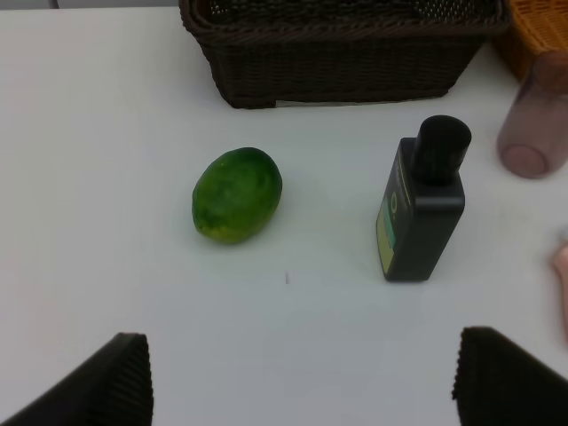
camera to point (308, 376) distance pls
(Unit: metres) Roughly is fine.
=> 0.38
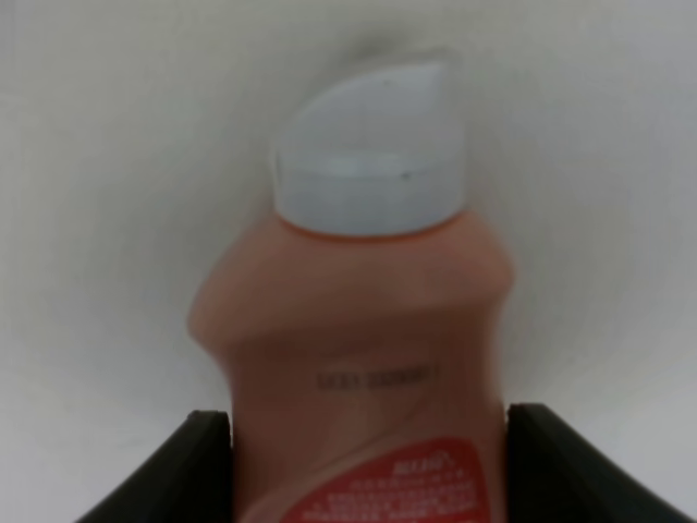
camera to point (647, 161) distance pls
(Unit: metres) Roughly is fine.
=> 0.11
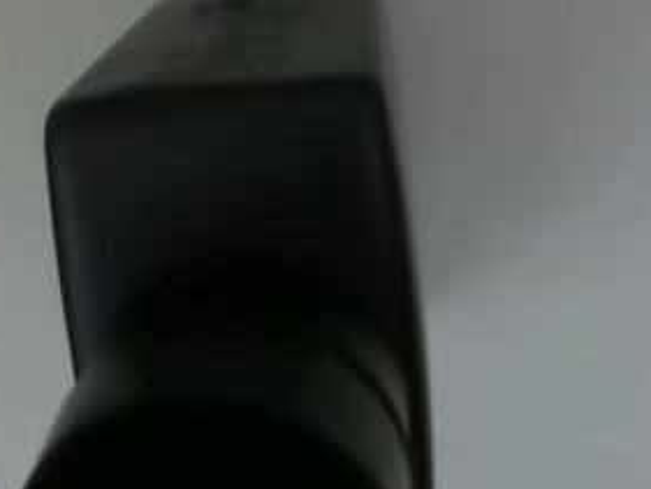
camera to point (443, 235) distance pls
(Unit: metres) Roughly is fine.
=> 0.23
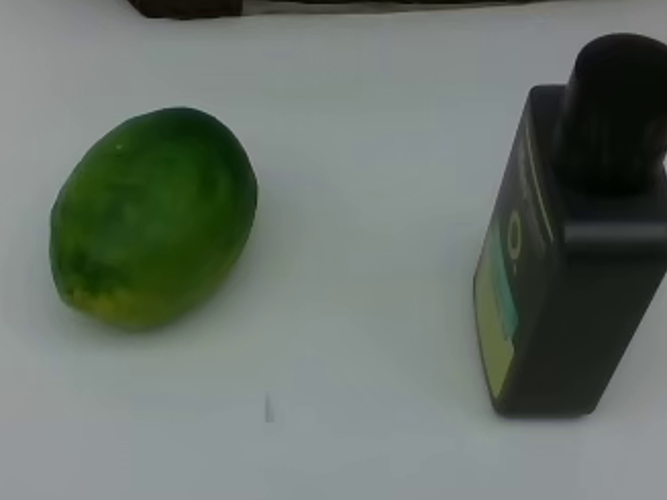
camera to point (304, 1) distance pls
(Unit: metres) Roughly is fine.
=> 0.53
